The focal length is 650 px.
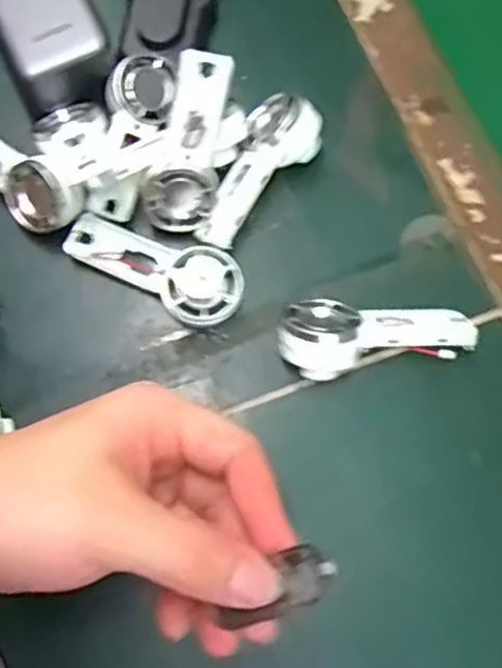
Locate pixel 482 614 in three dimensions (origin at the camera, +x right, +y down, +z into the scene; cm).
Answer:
(10.5, 12.6, 33.1)

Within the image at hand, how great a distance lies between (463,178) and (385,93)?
0.07 metres

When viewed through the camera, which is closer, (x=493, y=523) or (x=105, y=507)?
(x=105, y=507)

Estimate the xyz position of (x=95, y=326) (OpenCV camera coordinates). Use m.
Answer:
(-0.082, -0.004, 0.342)

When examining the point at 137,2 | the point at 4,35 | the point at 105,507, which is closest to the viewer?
the point at 105,507

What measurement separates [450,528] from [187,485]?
0.14 metres

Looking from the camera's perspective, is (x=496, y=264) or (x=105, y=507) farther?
(x=496, y=264)

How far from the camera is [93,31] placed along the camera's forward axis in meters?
0.32

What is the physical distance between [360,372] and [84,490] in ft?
0.54

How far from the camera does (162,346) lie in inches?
13.47

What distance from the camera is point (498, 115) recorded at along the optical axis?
1.392 ft

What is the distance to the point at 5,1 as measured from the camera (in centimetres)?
32.8

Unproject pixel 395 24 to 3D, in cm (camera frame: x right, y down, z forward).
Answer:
(9.0, -19.2, 38.9)

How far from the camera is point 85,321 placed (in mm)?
344

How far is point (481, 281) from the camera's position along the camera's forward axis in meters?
0.36

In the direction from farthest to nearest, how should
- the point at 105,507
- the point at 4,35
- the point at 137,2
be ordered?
the point at 137,2, the point at 4,35, the point at 105,507

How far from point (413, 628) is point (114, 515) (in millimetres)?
175

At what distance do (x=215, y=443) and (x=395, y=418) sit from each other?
0.12m

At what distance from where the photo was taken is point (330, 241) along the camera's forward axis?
35.9 centimetres

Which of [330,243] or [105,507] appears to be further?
[330,243]

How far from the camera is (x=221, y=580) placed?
233mm

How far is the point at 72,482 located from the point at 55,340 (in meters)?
0.12

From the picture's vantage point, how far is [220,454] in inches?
9.99
